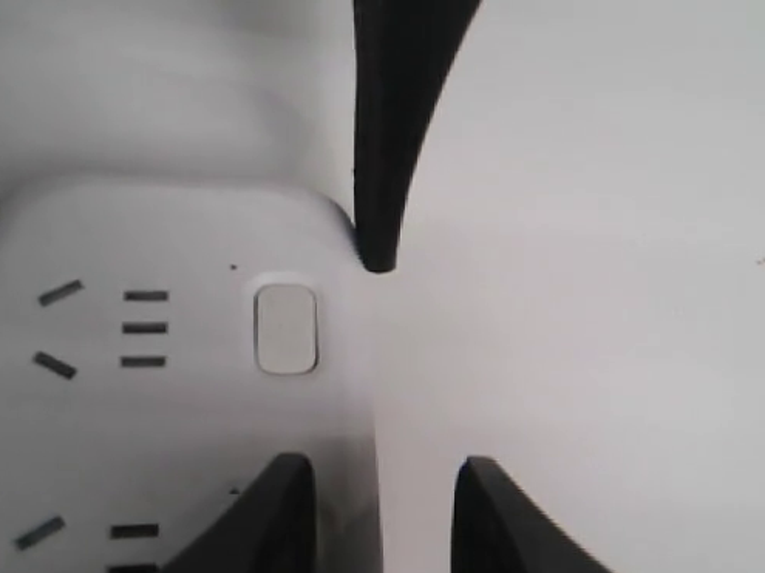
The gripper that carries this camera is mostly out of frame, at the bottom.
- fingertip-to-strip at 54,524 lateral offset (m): left: 0.05
